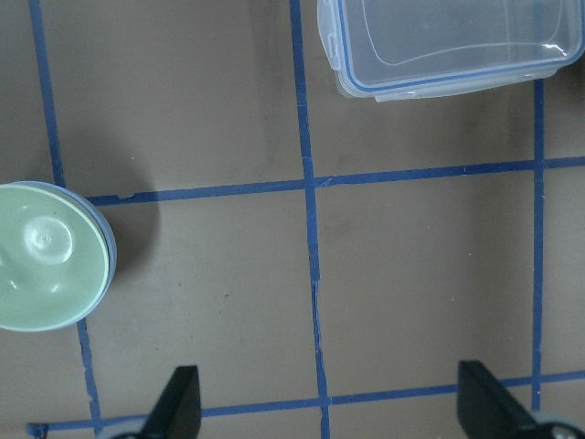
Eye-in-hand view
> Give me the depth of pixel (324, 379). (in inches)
18.1
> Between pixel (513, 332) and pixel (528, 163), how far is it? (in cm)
18.1
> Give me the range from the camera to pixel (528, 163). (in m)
0.434
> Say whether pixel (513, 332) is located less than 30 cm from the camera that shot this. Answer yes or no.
no
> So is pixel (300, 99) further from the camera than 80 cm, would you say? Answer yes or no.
no
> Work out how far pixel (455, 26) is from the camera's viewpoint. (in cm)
39.2
